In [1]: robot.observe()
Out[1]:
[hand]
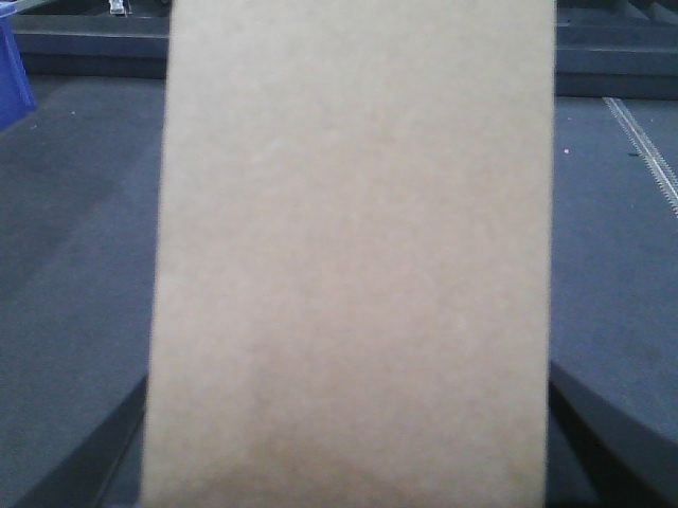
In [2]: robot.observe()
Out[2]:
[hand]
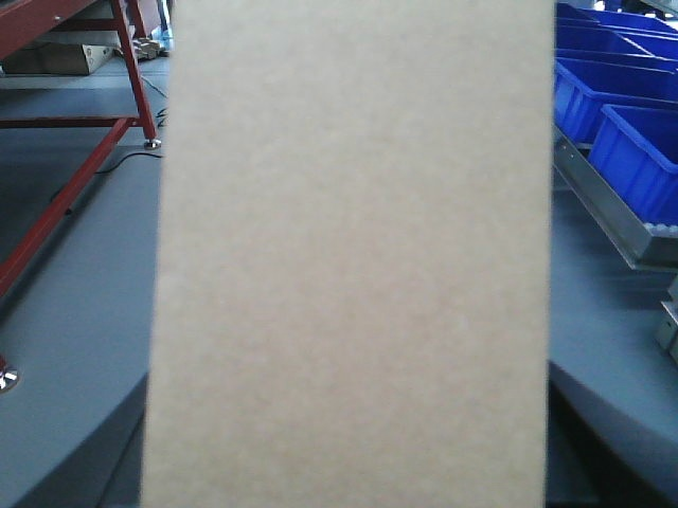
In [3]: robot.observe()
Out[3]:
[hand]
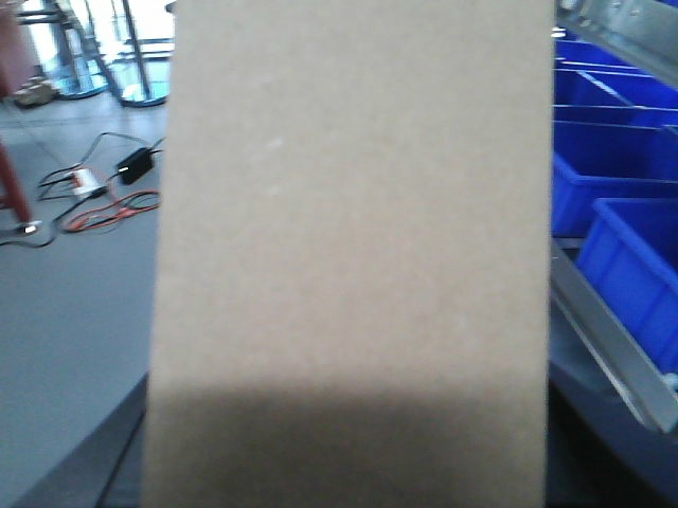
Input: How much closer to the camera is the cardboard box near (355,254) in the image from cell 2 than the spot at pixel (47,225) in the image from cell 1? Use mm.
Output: 568 millimetres
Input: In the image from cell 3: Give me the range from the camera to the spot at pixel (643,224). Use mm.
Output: Approx. 1054 millimetres
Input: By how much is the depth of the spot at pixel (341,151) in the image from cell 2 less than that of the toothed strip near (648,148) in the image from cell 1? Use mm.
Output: 724 millimetres
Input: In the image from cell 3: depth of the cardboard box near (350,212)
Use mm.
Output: Approx. 75 millimetres
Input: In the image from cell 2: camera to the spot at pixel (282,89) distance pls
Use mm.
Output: Approx. 73 millimetres
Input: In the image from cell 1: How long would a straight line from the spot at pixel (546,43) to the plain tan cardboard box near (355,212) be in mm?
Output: Approx. 39 millimetres
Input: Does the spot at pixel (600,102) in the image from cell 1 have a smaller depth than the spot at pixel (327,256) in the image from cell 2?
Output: No
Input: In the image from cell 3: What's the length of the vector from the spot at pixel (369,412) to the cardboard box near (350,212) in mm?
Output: Approx. 28 millimetres
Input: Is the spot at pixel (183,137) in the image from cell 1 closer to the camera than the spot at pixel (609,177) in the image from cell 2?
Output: Yes
